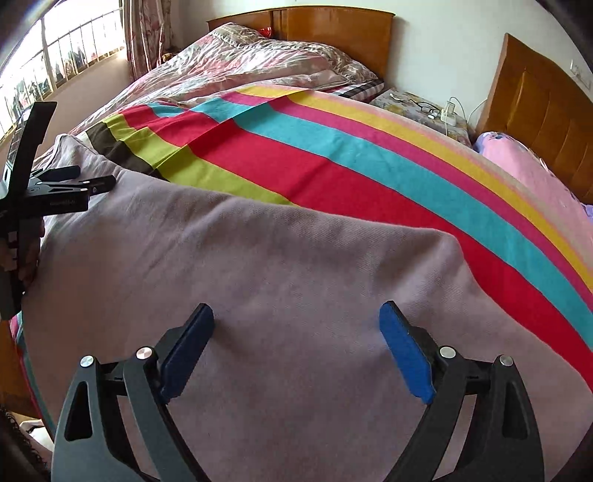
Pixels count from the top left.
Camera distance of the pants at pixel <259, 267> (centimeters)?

about 12.9 centimeters

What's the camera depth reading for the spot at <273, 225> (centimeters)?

about 13.3 centimeters

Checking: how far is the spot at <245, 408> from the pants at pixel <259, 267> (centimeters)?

about 7.9 centimeters

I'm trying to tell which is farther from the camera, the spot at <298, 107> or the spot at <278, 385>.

the spot at <298, 107>

